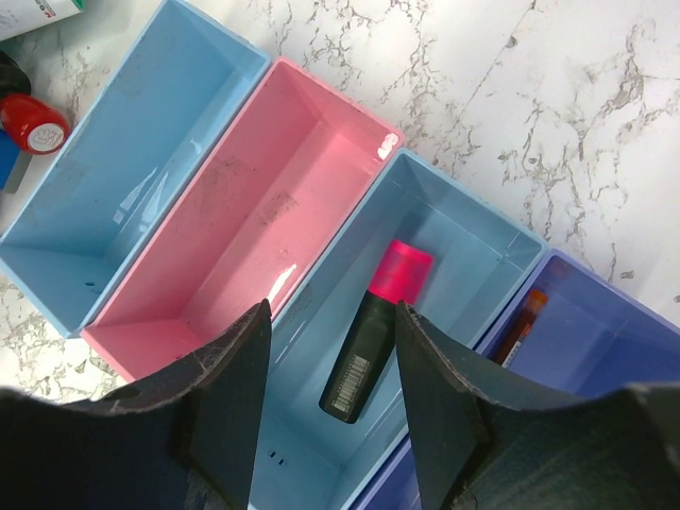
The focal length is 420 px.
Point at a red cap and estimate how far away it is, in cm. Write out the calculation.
Location: (400, 276)
Endpoints: (389, 301), (413, 248)
Size in pixels = sqrt((413 - 389)^2 + (301 - 248)^2) = 58 px
Real size: about 3.2 cm
Depth = focal length * real size / size in pixels = 420 * 3.2 / 58 = 23.2 cm
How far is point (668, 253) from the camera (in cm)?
22.0
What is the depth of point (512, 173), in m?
0.239
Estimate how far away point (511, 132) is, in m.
0.241
